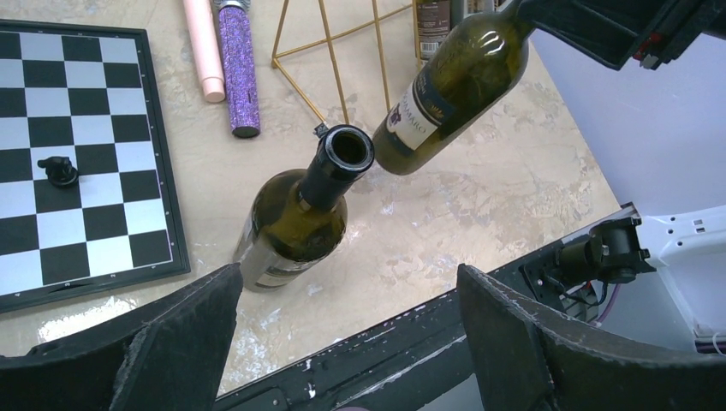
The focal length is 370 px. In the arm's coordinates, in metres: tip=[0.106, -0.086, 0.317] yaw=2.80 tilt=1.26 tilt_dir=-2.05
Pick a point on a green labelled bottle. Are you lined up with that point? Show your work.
Green labelled bottle: pixel (294, 231)
Spot straight below the gripper: (250, 327)
Error right in the picture ≈ -0.001 m
Error up in the picture ≈ 0.051 m
Picture right, in the arm's axes = (cos(yaw), sin(yaw)) = (cos(2.80), sin(2.80)) = (-0.942, 0.335)
Picture up, in the arm's axes = (-sin(yaw), cos(yaw)) = (-0.335, -0.942)
Move = error right × picture right + error up × picture up = -0.001 × (-0.942, 0.335) + 0.051 × (-0.335, -0.942) = (-0.016, -0.048) m
Target = tip + move = (0.106, -0.086) + (-0.016, -0.048) = (0.090, -0.134) m
Length of the move = √((-0.016)² + (-0.048)²) = 0.051 m
Lined up (within 0.02 m)? 0.051 ≥ 0.02, so no
